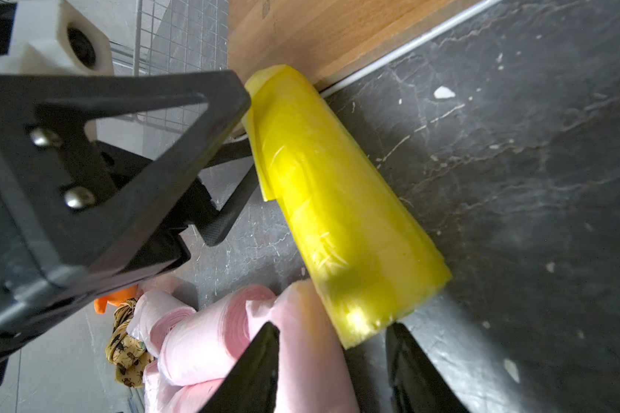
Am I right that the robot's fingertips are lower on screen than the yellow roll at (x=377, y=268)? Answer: yes
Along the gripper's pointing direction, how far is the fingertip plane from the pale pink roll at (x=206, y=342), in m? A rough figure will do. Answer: 0.04 m
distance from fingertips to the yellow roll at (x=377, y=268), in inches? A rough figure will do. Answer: 1 in
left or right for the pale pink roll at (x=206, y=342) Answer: left
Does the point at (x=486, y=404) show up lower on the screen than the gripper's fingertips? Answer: yes
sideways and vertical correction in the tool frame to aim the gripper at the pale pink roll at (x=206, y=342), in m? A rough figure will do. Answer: left 0.09 m; down 0.07 m
